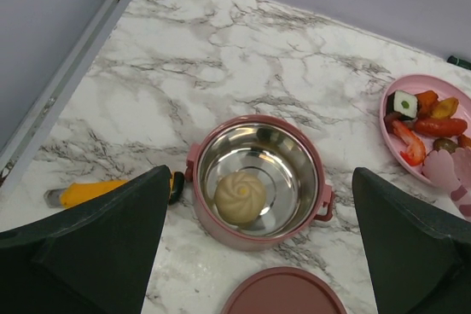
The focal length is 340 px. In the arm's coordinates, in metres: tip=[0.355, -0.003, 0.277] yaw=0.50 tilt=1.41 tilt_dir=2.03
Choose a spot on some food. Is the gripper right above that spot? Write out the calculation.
Food: at (240, 196)
Spot straight below the gripper: (212, 265)
Error right in the picture ≈ 0.021 m
Error up in the picture ≈ 0.067 m
Picture right, in the arm's axes = (cos(yaw), sin(yaw)) = (cos(0.50), sin(0.50)) = (0.878, 0.479)
Picture up, in the arm's axes = (-sin(yaw), cos(yaw)) = (-0.479, 0.878)
Move = error right · picture right + error up · picture up = 0.021 · (0.878, 0.479) + 0.067 · (-0.479, 0.878) = (-0.014, 0.069) m
Target = tip + move = (0.355, -0.003) + (-0.014, 0.069) = (0.341, 0.066) m
Length of the move = √((-0.014)² + 0.069²) = 0.070 m
Lined up (within 0.02 m)? 0.070 ≥ 0.02, so no
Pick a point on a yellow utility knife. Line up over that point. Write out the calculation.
Yellow utility knife: at (78, 193)
Spot straight below the gripper: (212, 265)
Error right in the picture ≈ -0.149 m
Error up in the picture ≈ 0.065 m
Picture right, in the arm's axes = (cos(yaw), sin(yaw)) = (cos(0.50), sin(0.50)) = (0.878, 0.479)
Picture up, in the arm's axes = (-sin(yaw), cos(yaw)) = (-0.479, 0.878)
Move = error right · picture right + error up · picture up = -0.149 · (0.878, 0.479) + 0.065 · (-0.479, 0.878) = (-0.162, -0.014) m
Target = tip + move = (0.355, -0.003) + (-0.162, -0.014) = (0.193, -0.017) m
Length of the move = √((-0.162)² + (-0.014)²) = 0.163 m
Already lined up (within 0.02 m)? 0.163 ≥ 0.02, so no
